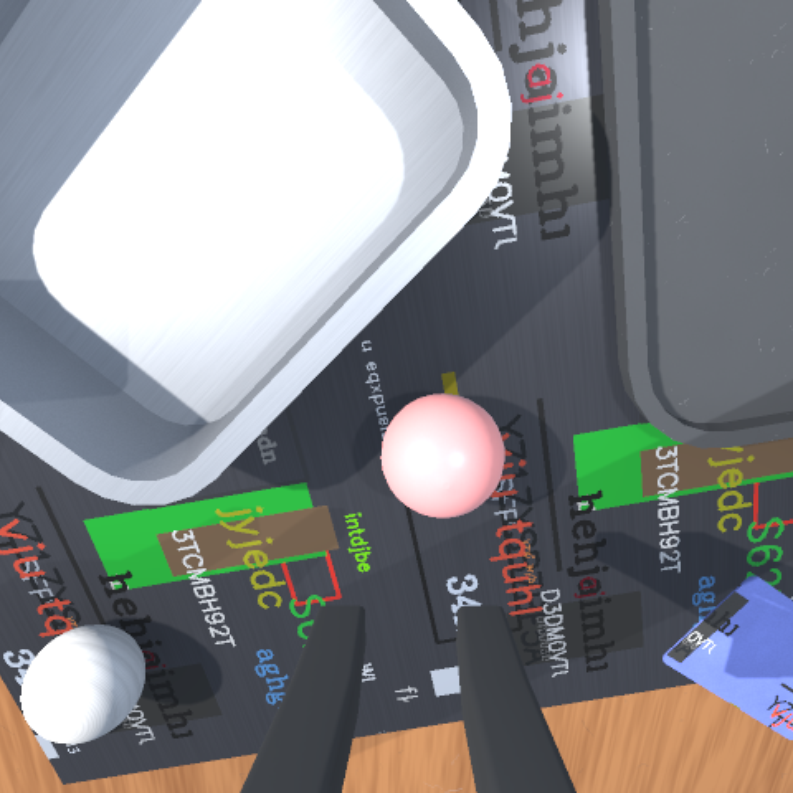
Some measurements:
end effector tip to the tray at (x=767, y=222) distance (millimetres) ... 162
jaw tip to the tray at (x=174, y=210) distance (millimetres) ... 138
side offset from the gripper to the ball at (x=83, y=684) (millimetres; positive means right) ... -114
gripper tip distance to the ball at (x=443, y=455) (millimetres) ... 57
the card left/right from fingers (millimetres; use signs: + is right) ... 153
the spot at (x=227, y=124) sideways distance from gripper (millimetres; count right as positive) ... -53
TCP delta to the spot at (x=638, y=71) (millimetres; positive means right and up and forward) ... 66, 116, 91
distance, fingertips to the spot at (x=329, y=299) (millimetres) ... 106
